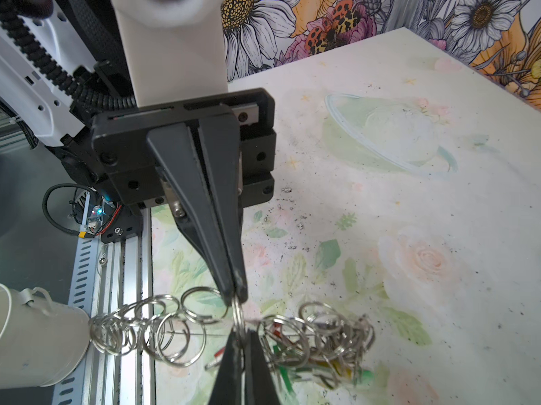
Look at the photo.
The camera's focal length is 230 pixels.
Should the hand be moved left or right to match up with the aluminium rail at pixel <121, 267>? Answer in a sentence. With respect to the fingers, the aluminium rail at pixel <121, 267> is located on the left.
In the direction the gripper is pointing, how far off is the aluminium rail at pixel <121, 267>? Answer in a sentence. The forward distance from the fingertips along the gripper's pointing direction to the aluminium rail at pixel <121, 267> is 9.3 inches.
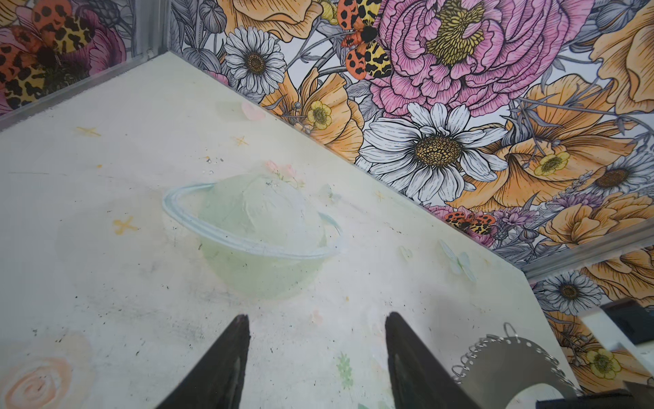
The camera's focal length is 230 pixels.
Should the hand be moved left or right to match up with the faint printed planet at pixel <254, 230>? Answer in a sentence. With respect to the fingers, the faint printed planet at pixel <254, 230> is located on the left.
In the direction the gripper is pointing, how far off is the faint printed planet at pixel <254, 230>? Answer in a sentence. The forward distance from the fingertips along the gripper's pointing direction to the faint printed planet at pixel <254, 230> is 8.5 inches.
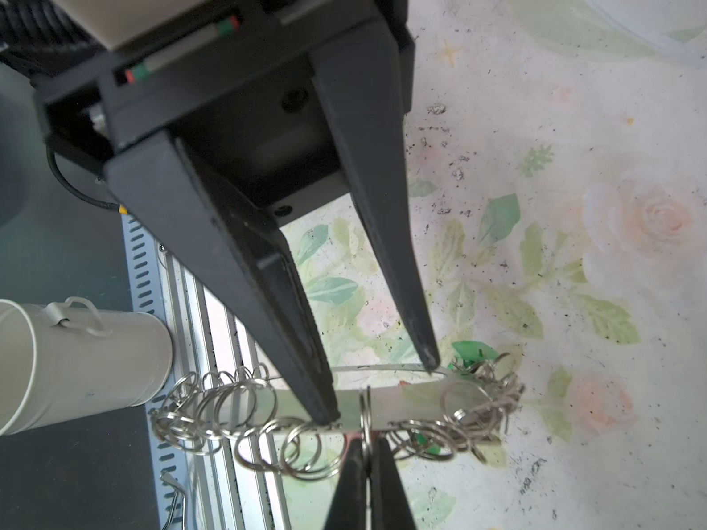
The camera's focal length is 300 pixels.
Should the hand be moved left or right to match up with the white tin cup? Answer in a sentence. With respect to the fingers, the white tin cup is located on the left.
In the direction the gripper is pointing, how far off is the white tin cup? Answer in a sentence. The forward distance from the fingertips along the gripper's pointing direction to the white tin cup is 4.1 inches.
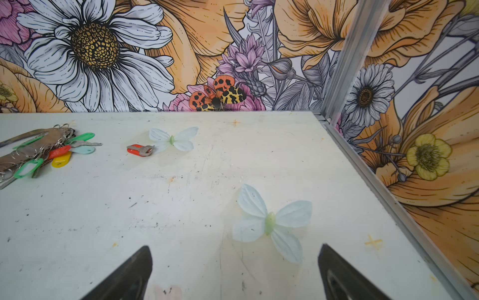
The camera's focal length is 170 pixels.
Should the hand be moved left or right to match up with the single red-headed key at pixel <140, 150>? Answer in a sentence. With respect to the fingers, the single red-headed key at pixel <140, 150> is located on the left.
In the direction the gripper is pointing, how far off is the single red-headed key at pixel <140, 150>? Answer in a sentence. The forward distance from the fingertips along the gripper's pointing direction to the single red-headed key at pixel <140, 150> is 8.9 inches.
